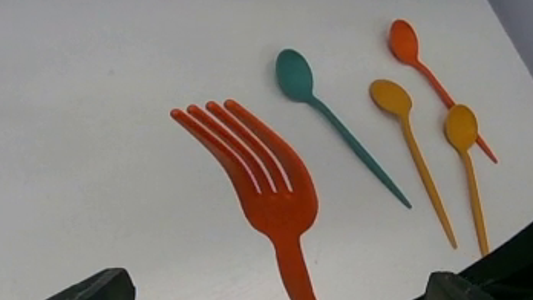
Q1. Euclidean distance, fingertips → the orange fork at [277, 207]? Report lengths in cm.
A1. 1.9 cm away.

